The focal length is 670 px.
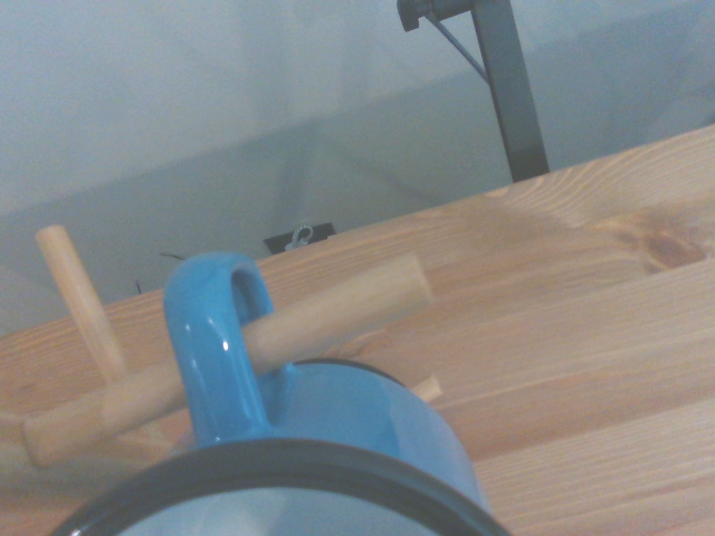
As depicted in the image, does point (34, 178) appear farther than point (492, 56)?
Yes

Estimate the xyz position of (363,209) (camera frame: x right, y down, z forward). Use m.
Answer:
(0.015, -0.105, 1.063)

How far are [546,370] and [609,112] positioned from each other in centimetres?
67.7

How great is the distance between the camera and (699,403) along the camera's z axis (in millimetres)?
385

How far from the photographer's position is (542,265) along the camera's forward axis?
1.403 ft

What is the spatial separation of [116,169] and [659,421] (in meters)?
0.676

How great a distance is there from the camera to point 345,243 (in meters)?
0.456

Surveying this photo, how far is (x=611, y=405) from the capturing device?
1.288 feet

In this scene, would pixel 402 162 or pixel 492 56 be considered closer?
pixel 492 56

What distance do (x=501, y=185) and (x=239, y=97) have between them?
0.493 m

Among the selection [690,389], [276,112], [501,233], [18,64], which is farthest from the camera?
[276,112]

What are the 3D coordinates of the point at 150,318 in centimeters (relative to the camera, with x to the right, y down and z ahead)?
(-13.9, 2.9, 46.3)

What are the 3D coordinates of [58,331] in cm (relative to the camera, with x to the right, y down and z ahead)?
(-20.5, 3.8, 47.2)

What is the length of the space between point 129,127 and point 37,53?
0.460ft

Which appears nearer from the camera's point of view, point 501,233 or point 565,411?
point 565,411

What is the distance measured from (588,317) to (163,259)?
2.632 feet

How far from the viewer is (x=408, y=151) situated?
0.932 metres

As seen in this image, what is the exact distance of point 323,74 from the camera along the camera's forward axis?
0.749 meters

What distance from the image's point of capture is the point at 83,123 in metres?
0.740

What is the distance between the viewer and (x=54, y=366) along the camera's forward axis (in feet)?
1.522

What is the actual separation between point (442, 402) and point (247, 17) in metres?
0.433

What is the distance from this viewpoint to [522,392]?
404 mm

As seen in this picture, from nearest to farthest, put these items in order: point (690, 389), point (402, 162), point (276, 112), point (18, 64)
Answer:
1. point (690, 389)
2. point (18, 64)
3. point (276, 112)
4. point (402, 162)
